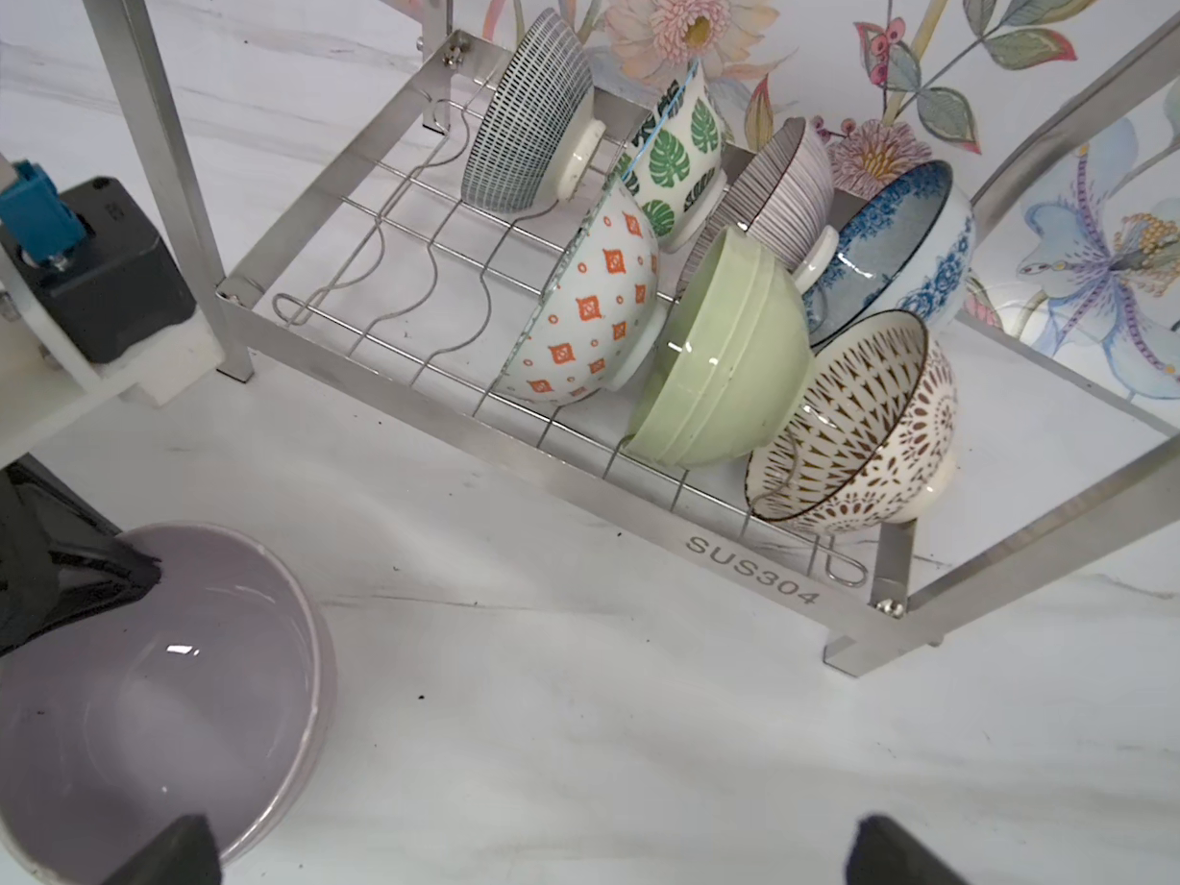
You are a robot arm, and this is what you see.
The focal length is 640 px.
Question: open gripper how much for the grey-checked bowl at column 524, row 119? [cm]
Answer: About 7.1 cm across.

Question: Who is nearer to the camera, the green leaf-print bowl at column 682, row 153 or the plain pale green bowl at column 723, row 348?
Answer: Closer: the plain pale green bowl

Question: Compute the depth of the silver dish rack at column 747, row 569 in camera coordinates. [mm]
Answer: It's about 307 mm away.

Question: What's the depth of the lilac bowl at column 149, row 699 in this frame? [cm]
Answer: 26.9 cm from the camera.

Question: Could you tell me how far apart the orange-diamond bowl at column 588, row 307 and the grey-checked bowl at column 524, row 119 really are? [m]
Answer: My estimate is 0.141 m.

